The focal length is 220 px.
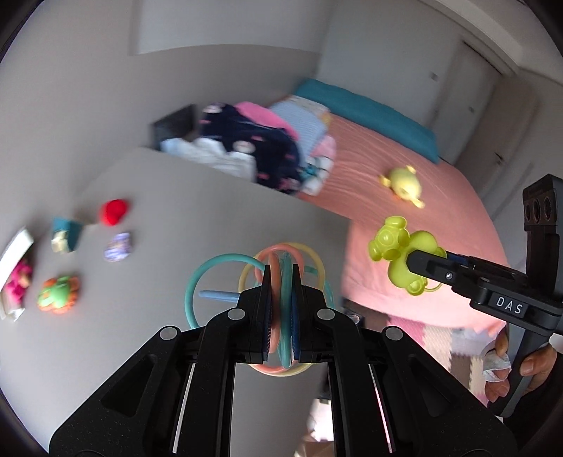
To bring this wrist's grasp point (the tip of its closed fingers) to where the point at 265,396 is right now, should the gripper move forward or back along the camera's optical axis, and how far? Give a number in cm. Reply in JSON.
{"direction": "forward", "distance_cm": 4.4}

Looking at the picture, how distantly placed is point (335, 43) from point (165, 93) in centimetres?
246.6

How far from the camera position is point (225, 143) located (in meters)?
0.530

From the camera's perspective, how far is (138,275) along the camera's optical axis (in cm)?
22.8

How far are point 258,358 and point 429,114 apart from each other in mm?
3288

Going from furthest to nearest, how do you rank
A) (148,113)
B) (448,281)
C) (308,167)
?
1. (308,167)
2. (148,113)
3. (448,281)

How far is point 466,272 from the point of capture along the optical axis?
0.341ft

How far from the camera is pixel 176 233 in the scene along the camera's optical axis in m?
0.283

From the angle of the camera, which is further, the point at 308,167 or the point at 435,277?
the point at 308,167

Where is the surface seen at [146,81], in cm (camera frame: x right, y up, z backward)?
(-29.4, 30.9, -32.4)

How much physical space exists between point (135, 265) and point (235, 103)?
751 millimetres

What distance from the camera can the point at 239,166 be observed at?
18.68 inches

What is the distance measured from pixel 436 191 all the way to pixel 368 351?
59.77 inches

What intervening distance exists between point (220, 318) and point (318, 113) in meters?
1.448

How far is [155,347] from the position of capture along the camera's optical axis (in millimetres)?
57

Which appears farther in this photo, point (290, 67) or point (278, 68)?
point (290, 67)

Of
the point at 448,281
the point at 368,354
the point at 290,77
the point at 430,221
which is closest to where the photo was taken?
the point at 368,354

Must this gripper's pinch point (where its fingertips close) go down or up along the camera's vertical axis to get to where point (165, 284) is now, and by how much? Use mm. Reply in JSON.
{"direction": "down", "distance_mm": 39}

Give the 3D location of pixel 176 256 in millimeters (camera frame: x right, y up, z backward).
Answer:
(-140, -42, -260)

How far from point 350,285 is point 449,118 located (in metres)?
3.202

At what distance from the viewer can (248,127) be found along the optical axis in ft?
1.767

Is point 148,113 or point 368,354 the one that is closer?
point 368,354

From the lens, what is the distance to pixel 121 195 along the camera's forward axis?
301mm

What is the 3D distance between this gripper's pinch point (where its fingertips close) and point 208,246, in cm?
18.2

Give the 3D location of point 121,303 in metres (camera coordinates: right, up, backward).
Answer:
(-0.197, -0.096, -0.198)

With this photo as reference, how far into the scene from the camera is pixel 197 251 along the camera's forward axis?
10.71 inches

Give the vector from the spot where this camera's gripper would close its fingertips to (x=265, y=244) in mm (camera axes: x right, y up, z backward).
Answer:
(-24, 6, -174)
